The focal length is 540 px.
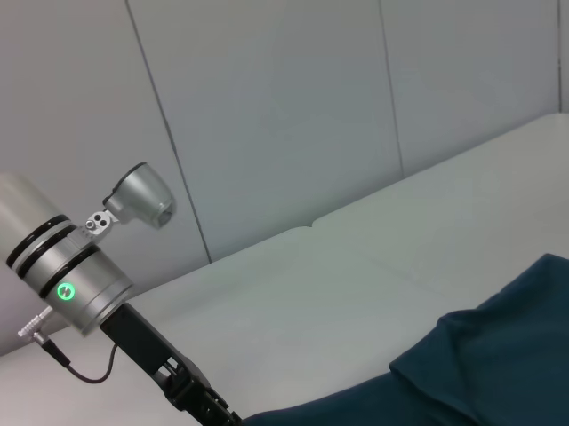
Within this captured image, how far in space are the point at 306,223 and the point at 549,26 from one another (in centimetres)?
58.0

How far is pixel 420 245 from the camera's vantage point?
2.377 ft

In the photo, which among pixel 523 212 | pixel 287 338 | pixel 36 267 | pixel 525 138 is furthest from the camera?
pixel 525 138

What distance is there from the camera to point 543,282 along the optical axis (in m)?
0.562

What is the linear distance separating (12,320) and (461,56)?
807mm

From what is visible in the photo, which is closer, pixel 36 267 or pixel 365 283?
pixel 36 267

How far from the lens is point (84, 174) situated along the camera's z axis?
0.712 meters

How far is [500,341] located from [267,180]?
0.435m

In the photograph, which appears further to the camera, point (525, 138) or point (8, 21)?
point (525, 138)

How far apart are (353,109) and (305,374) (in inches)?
18.40

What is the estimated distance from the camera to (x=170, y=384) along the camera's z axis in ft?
1.362

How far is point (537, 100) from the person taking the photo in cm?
104.0

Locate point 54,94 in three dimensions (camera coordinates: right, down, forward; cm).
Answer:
(-28.9, -14.7, 66.6)

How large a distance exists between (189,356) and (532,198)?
51.9cm

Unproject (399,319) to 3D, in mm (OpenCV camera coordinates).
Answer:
(120, 115, 592)

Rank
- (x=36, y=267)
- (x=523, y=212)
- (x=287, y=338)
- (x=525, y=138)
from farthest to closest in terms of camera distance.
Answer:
1. (x=525, y=138)
2. (x=523, y=212)
3. (x=287, y=338)
4. (x=36, y=267)

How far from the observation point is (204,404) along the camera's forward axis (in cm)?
41.6

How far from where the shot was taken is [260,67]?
77.2 cm

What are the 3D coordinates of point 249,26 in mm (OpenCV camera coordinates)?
(-56, -260, 745)

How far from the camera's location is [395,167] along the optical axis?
3.083 ft

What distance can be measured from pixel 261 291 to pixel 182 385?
300mm

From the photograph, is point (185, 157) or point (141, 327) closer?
point (141, 327)

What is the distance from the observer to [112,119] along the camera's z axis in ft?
2.313
